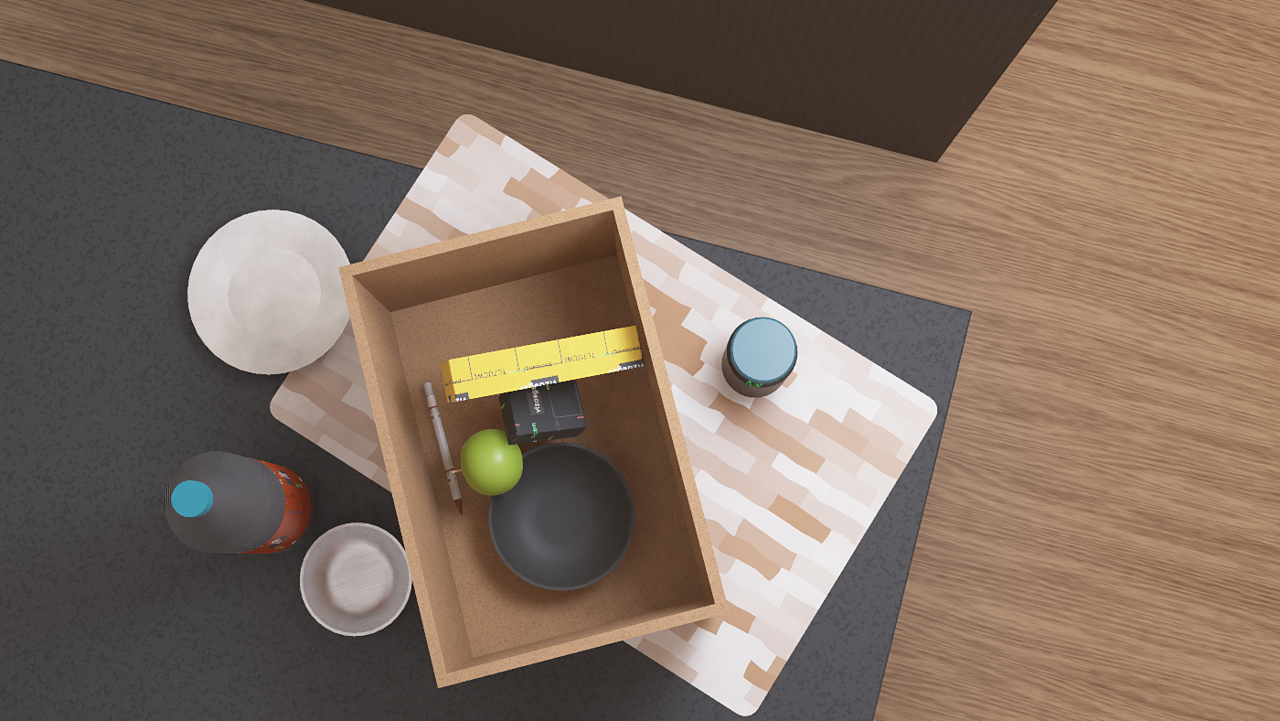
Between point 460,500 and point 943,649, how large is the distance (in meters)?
0.957

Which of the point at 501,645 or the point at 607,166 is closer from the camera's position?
the point at 501,645

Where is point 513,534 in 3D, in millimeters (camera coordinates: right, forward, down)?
(-126, 1605, 174)

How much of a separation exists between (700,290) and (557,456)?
226 mm

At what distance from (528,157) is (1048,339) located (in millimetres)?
1004

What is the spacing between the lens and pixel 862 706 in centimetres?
160.1

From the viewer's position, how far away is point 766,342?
1.518 meters

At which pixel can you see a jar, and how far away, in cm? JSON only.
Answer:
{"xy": [759, 357], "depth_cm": 151.6}

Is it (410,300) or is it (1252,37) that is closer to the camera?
(410,300)

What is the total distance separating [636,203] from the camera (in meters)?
2.378

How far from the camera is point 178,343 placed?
164.6 cm

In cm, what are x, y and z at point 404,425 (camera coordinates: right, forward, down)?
(-22.4, 153.1, 6.1)

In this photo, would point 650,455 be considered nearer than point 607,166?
Yes

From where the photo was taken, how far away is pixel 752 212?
237.6cm

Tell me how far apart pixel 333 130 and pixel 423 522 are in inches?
41.72

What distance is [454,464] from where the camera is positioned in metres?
1.627

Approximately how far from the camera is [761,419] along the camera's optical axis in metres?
1.635

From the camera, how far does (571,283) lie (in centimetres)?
164.9
